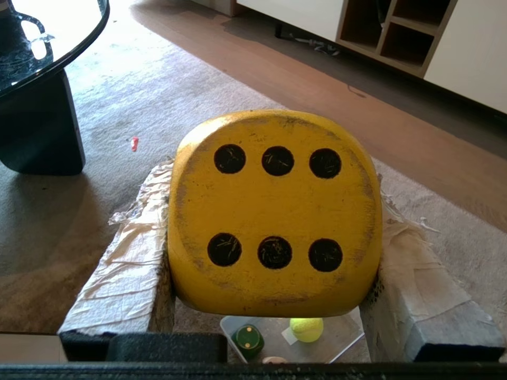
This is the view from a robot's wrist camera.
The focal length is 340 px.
Q: How wide should I open the fingers to get around the dark green die, in centimeters?
A: It measures about 5.0 cm.
Q: Find the depth of the dark green die. Report lengths in centimeters.
A: About 65.7 cm.
Q: The tennis ball is how far from the camera, in centimeters?
A: It's about 66.6 cm away.
